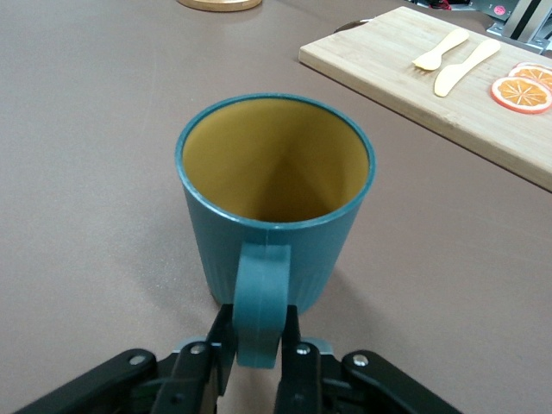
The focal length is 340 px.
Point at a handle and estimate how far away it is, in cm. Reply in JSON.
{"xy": [263, 267], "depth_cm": 11.3}
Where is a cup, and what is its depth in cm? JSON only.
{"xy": [277, 168], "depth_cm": 19.4}
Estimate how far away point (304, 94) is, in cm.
35.0
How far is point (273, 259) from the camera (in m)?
0.115
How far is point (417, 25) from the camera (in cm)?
45.6
